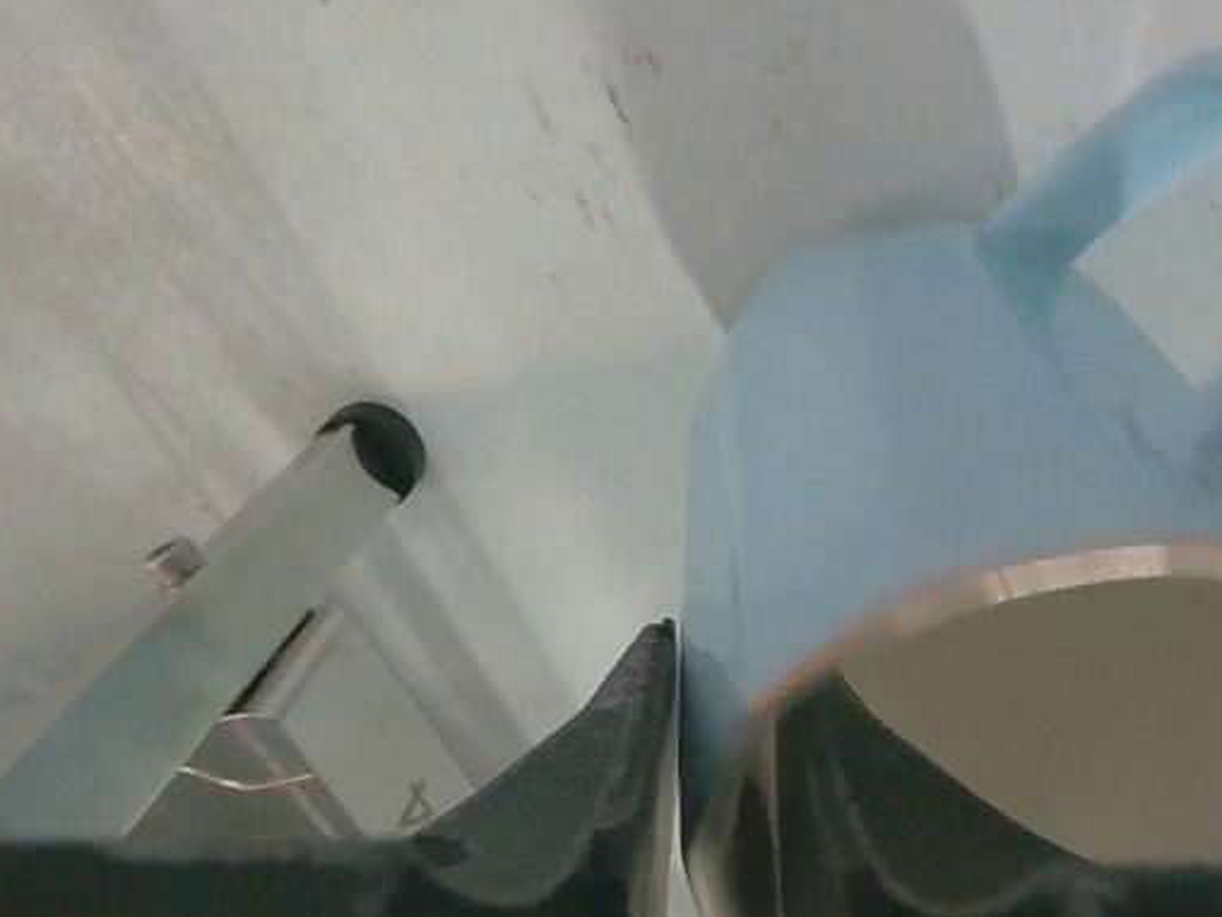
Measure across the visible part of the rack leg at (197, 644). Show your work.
Actual size: about 1.8 cm
Edge pixels: (165, 615), (246, 689)
Apparent size = sqrt((246 - 165)^2 + (689 - 615)^2) = 110 px
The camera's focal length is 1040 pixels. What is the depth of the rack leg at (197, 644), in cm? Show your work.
Distance from the camera = focal length * actual size / apparent size = 1040 * 1.8 / 110 = 17.0 cm
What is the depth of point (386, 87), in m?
0.190
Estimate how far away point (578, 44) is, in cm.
18.3
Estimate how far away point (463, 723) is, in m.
0.269
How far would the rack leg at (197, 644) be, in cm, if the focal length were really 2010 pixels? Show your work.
Distance from the camera = focal length * actual size / apparent size = 2010 * 1.8 / 110 = 32.9 cm
